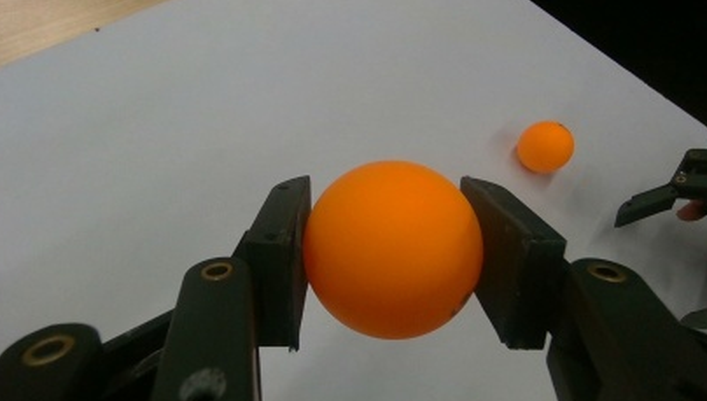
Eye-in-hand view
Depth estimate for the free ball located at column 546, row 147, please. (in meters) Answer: It's about 0.287 m away.
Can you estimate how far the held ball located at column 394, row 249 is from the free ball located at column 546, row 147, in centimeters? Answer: They're about 25.5 cm apart.
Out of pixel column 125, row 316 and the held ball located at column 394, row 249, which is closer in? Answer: Closer: the held ball located at column 394, row 249
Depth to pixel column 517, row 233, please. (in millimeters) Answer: That's 76 mm.
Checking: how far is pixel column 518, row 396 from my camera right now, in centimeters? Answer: Around 22.5 cm.
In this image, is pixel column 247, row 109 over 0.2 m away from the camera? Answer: Yes.
